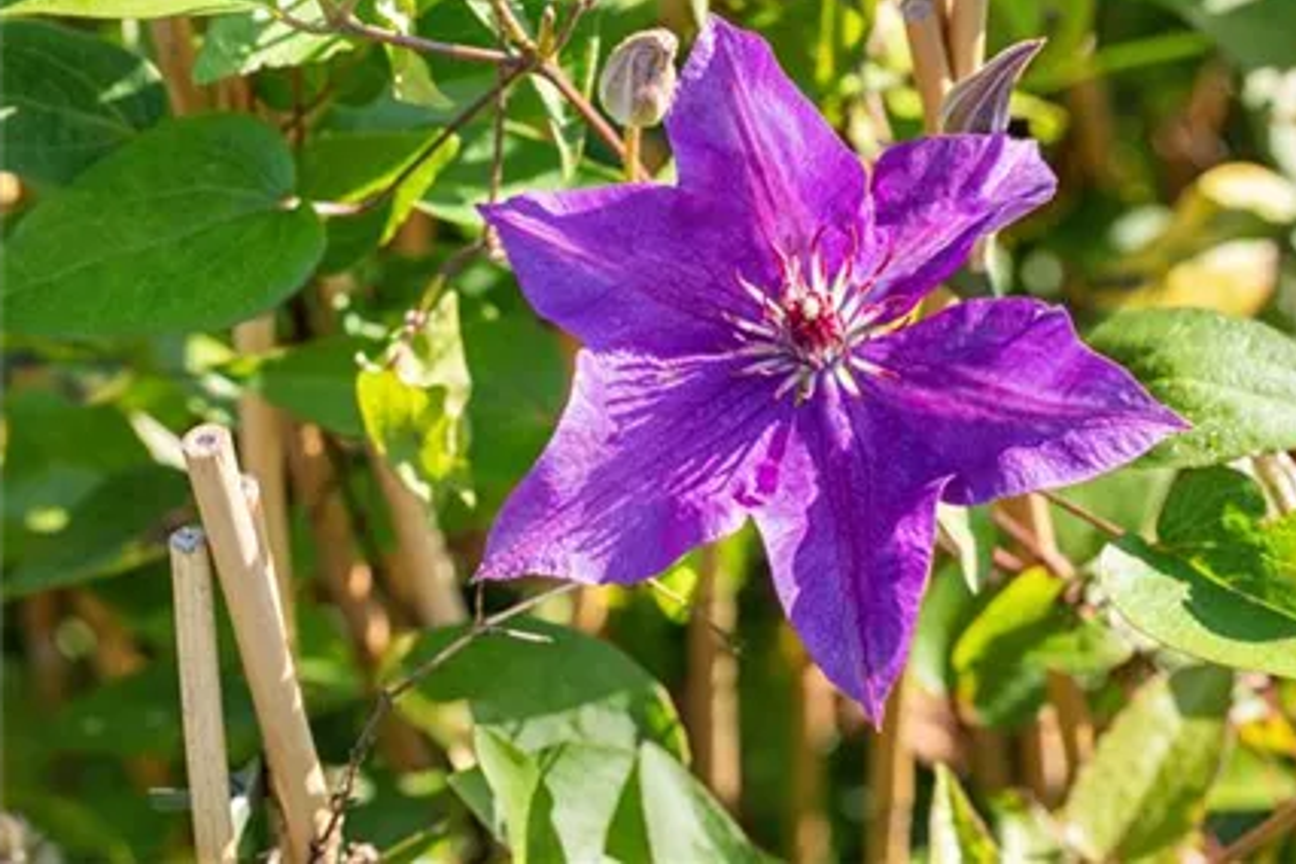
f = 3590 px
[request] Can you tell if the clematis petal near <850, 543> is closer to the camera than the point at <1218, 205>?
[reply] Yes.
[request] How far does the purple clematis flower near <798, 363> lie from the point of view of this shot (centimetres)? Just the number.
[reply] 70.8
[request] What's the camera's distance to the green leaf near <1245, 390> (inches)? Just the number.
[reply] 27.9
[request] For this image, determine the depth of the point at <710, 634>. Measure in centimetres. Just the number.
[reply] 91.5
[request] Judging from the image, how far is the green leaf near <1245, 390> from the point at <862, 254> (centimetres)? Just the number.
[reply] 8.1
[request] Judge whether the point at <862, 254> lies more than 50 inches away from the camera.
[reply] No.
